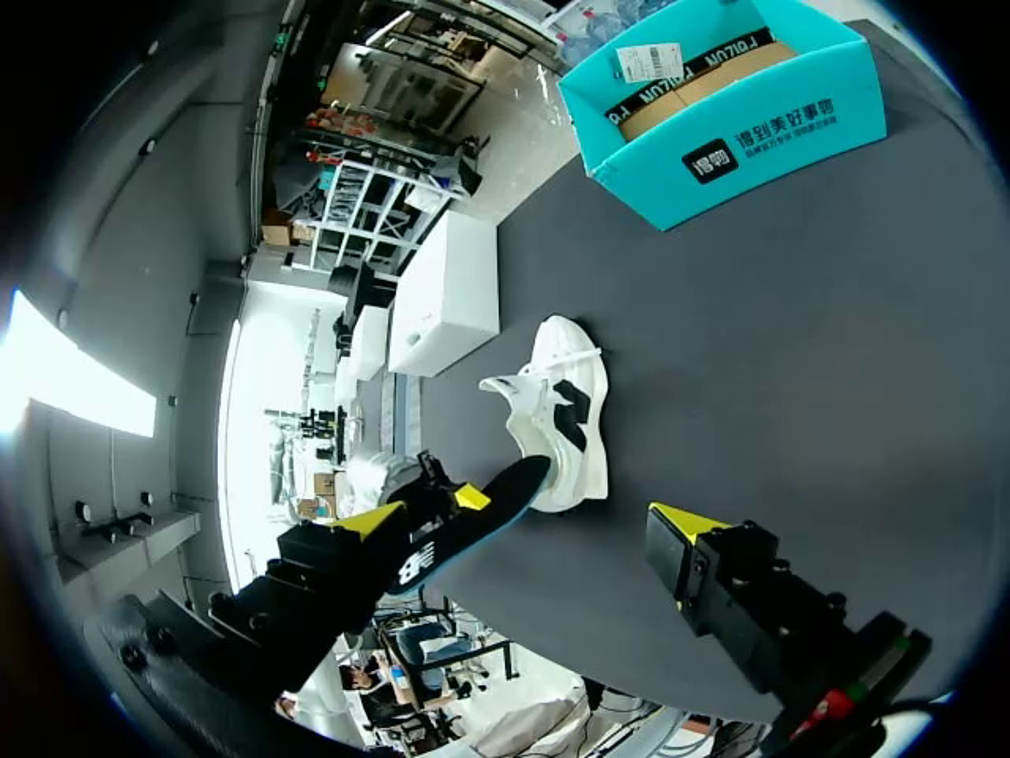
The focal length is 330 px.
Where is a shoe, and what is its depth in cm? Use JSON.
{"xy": [556, 395], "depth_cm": 44.0}
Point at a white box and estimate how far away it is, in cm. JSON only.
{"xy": [447, 291], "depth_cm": 63.3}
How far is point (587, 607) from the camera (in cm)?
43.3
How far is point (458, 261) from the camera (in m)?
0.669
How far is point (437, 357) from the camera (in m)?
0.816
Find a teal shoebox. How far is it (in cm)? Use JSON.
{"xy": [682, 157], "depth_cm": 26.6}
